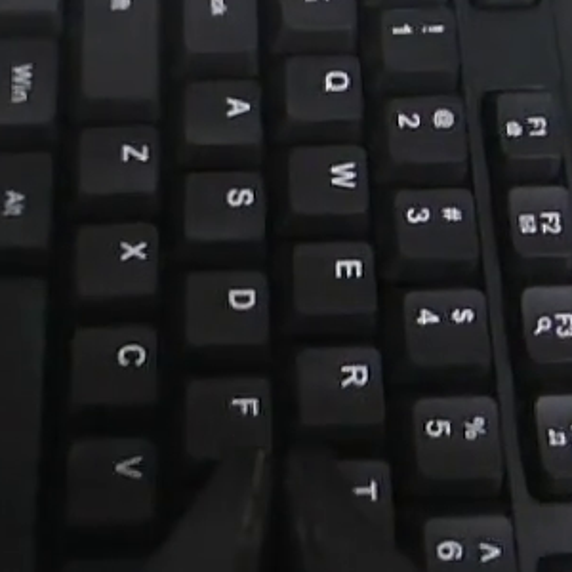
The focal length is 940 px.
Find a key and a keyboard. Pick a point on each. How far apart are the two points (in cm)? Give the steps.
Key: at (119, 25), depth ≈ 18.0 cm
Keyboard: at (275, 182), depth ≈ 17.3 cm
Gap in the image plane ≈ 4.3 cm
Depth gap = 18.0 - 17.3 = 0.7 cm
Straight-line distance = √(gap in the image plane² + depth gap²) = √(4.3² + 0.7²) = 4.4 cm
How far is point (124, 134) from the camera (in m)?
0.173
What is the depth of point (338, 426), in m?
0.157
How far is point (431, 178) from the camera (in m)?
0.174
